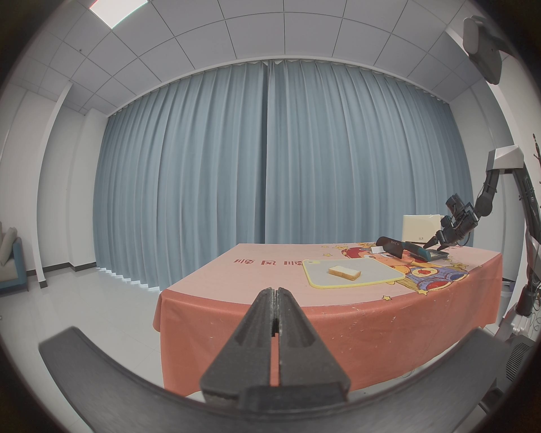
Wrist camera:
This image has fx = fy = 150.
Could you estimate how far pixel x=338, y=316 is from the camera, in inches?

I'd estimate 8 in.

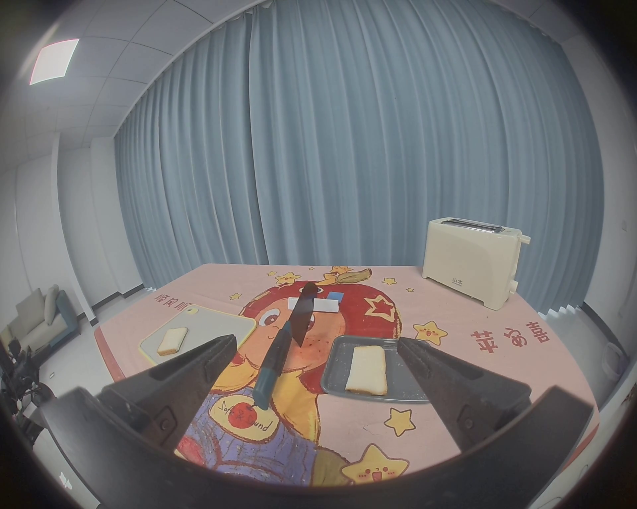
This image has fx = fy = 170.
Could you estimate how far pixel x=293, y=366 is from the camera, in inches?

I'd estimate 9 in.

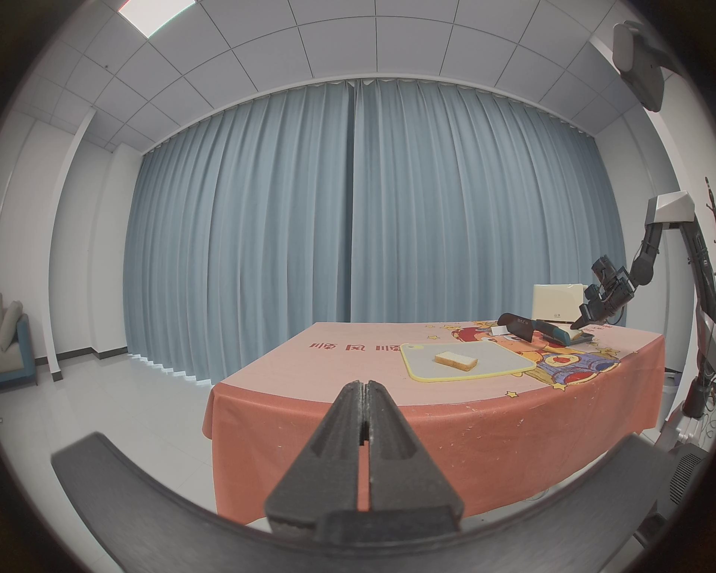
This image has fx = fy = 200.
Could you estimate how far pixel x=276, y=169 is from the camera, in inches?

I'd estimate 54 in.

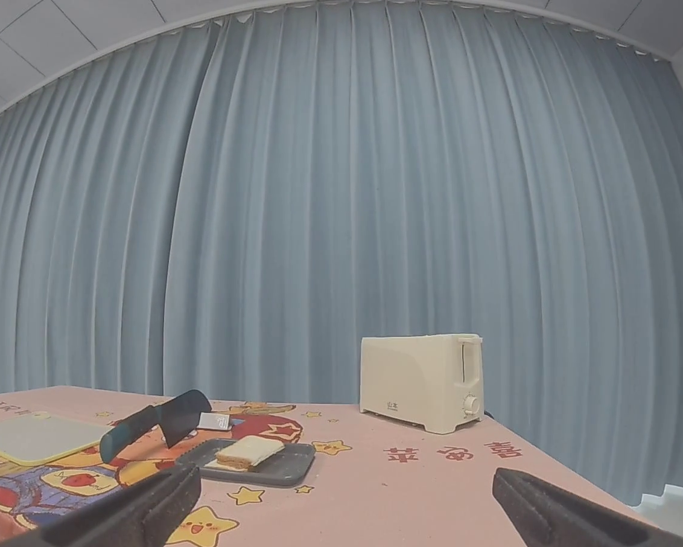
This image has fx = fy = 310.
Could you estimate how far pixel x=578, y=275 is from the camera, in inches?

I'd estimate 46 in.

